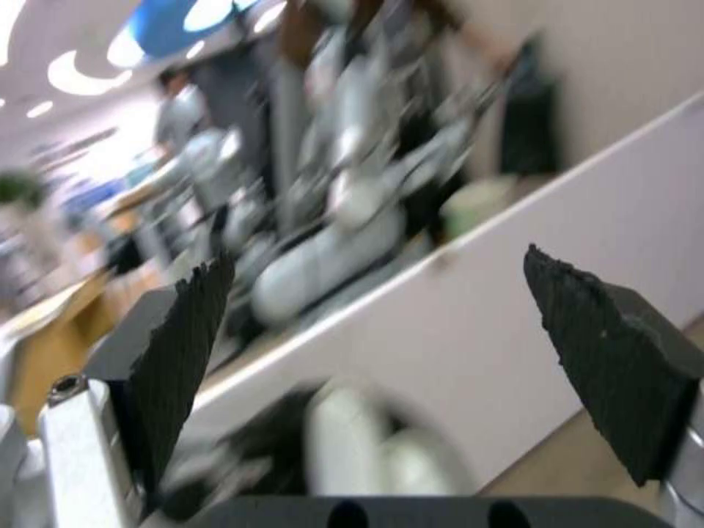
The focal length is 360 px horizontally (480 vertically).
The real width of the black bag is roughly 19 cm.
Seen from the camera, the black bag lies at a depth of 135 cm.
